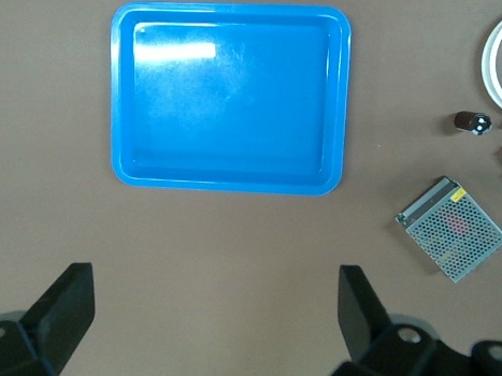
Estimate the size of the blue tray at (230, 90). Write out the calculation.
True size ≈ 33.3 cm
Edges: (111, 91), (345, 102)
Apparent size = √((345 - 111)² + (102 - 91)²) = 234 px
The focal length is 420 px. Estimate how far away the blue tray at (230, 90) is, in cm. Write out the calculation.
Depth = focal length · true size / apparent size = 420 · 33.3 / 234 = 59.8 cm
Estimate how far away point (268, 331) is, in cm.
65.9
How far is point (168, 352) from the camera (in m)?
0.673
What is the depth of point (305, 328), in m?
0.656
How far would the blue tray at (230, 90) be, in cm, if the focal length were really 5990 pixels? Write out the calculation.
Depth = focal length · true size / apparent size = 5990 · 33.3 / 234 = 852.4 cm
